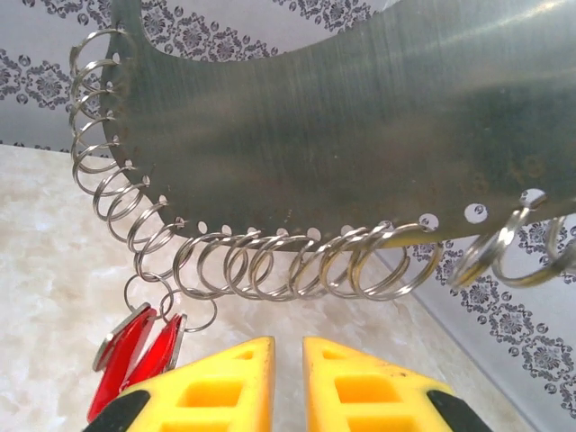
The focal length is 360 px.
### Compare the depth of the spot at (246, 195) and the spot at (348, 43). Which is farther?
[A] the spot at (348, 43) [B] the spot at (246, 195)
B

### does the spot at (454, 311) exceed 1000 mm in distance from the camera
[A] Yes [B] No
B

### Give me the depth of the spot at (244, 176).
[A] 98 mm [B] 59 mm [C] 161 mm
A

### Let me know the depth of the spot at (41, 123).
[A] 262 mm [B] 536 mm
B

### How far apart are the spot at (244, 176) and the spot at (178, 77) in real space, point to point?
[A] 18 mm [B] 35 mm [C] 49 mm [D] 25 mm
B

